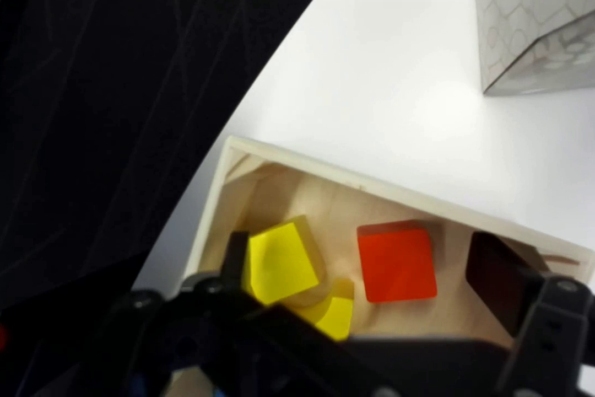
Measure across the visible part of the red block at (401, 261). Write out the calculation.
Physical size: about 2.9 cm
Edge pixels: (361, 265), (433, 258)
Size in the image = sqrt((433 - 361)^2 + (265 - 258)^2) = 72 px
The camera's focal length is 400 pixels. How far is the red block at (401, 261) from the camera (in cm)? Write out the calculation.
Distance = focal length * physical size / size in the image = 400 * 2.9 / 72 = 16.1 cm
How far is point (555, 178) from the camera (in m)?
0.18
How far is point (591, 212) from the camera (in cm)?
18.0
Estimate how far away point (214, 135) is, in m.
1.03
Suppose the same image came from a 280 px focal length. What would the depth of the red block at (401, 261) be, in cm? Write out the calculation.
Distance = focal length * physical size / size in the image = 280 * 2.9 / 72 = 11.3 cm
